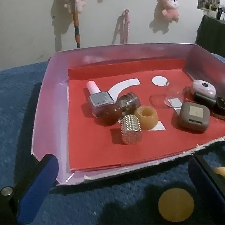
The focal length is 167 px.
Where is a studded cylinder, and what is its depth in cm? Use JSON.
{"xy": [131, 130], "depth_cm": 19.6}
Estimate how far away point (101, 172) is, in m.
0.178
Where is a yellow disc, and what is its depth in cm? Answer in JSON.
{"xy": [175, 204], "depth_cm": 13.7}
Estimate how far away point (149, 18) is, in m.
1.196
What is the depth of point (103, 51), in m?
0.300
